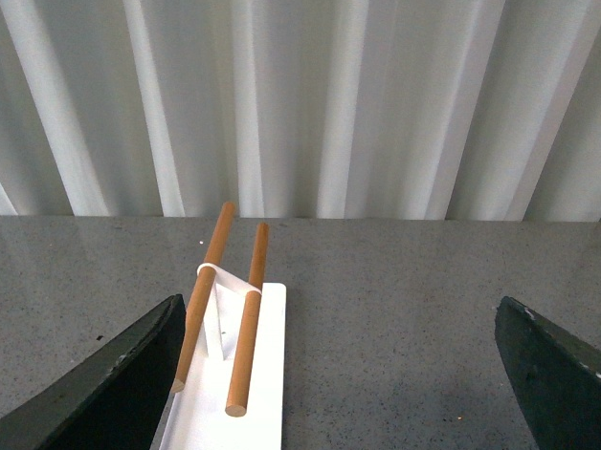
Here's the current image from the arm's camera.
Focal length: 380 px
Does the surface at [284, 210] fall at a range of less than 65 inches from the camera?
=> yep
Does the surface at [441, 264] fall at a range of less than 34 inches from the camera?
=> yep
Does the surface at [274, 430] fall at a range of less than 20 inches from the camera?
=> yep
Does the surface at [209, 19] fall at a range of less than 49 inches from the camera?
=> yep
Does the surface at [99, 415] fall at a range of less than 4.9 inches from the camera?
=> yep
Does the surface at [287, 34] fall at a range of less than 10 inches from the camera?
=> nope
